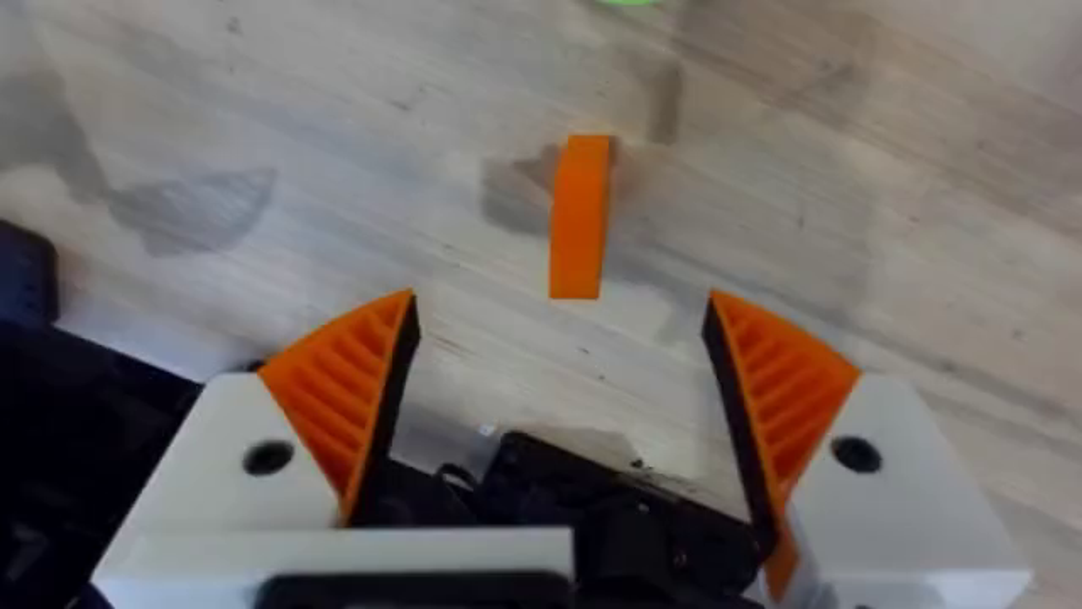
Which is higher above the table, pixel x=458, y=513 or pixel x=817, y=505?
Pixel x=817, y=505.
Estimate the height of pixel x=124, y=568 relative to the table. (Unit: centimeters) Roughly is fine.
26 cm.
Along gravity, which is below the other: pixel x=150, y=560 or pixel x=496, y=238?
Pixel x=496, y=238.
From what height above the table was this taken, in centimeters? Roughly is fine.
30 cm.
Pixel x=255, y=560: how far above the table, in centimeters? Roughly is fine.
25 cm.
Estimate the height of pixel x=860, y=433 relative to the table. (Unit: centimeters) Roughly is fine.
23 cm.
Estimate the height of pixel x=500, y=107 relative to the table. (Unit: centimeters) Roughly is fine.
0 cm.
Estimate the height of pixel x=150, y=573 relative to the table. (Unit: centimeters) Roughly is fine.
26 cm.
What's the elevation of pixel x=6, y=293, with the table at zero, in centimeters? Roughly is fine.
2 cm.
